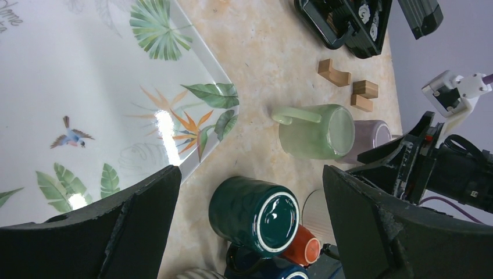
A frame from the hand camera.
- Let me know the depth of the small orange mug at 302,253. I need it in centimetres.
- Maybe 36.8cm.
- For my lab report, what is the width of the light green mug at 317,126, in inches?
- About 3.1in, judging by the image.
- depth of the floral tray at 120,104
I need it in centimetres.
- 25.9cm.
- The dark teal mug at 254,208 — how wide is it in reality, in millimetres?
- My estimate is 114mm.
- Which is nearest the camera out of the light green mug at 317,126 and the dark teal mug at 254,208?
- That's the dark teal mug.
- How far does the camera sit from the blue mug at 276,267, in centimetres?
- It's 31.0cm away.
